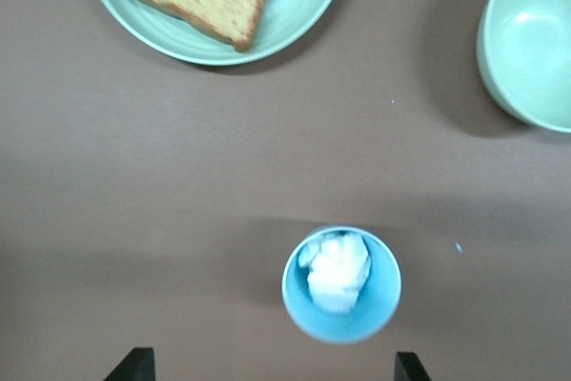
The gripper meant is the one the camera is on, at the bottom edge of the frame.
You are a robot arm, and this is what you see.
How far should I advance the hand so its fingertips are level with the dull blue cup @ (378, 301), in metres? 0.133m
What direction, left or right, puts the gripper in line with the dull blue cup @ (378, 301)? right
